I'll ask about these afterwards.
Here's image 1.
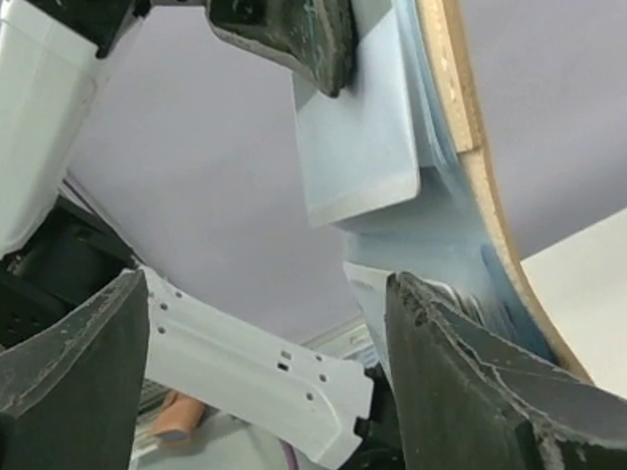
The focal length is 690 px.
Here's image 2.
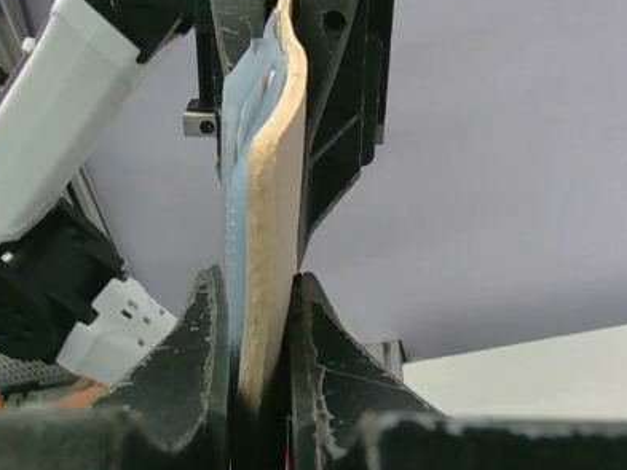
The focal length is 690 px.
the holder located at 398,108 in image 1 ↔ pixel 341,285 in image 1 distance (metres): 0.682
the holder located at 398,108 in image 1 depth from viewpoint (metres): 0.143
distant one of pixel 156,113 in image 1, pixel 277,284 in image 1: pixel 277,284 in image 1
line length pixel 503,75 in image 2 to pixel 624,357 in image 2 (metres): 0.307
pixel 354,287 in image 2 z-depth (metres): 0.804
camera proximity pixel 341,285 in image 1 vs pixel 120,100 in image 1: pixel 120,100 in image 1
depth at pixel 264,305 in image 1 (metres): 0.841
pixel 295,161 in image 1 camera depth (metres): 0.734
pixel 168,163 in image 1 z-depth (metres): 0.742
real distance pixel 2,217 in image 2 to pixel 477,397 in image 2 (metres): 0.501
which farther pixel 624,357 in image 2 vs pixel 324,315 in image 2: pixel 624,357 in image 2
